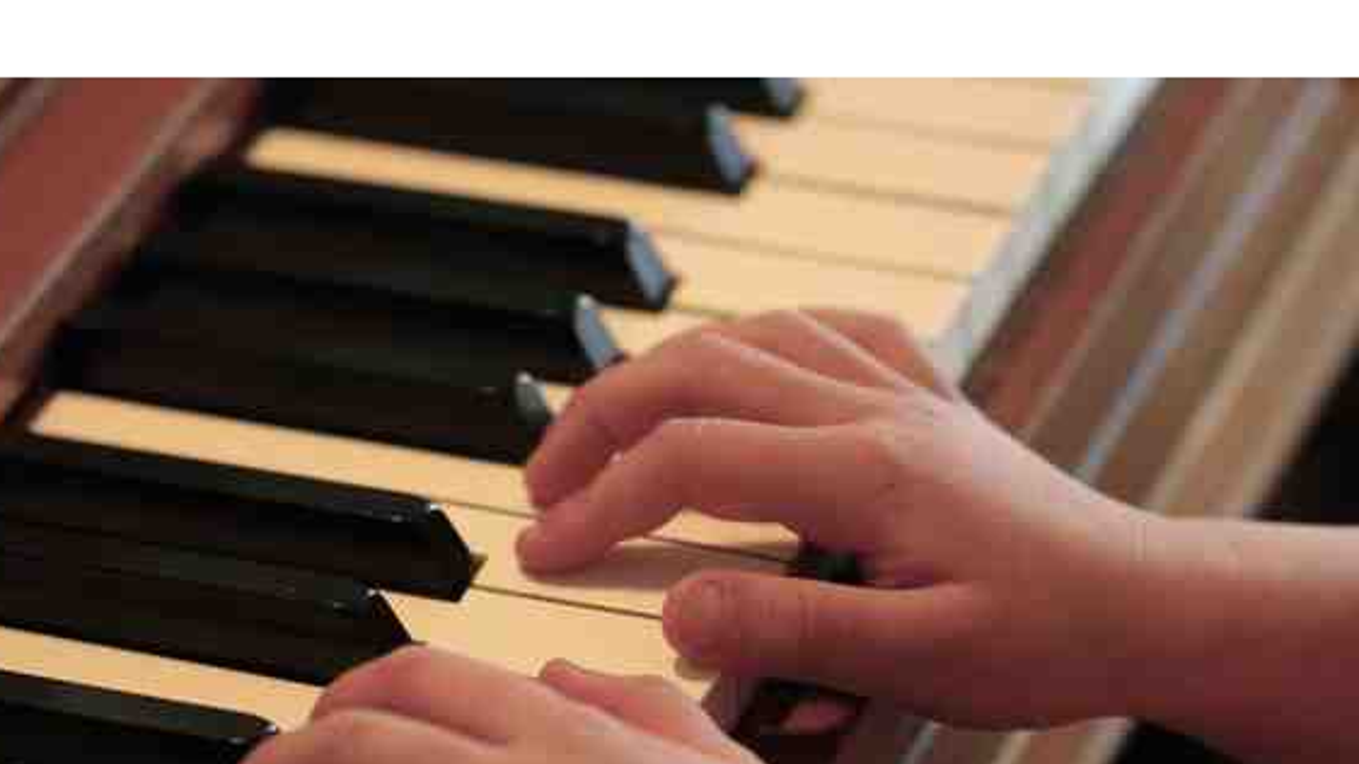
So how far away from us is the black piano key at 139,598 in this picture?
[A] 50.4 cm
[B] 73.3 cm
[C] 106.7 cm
B
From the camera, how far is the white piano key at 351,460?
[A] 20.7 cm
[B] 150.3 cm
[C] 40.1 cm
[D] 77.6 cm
D
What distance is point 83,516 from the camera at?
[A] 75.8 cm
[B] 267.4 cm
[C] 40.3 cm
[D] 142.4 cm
A
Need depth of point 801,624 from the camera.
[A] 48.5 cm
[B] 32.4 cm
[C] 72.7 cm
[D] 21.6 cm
C
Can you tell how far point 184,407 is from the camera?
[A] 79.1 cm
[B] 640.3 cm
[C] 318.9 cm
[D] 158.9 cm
A
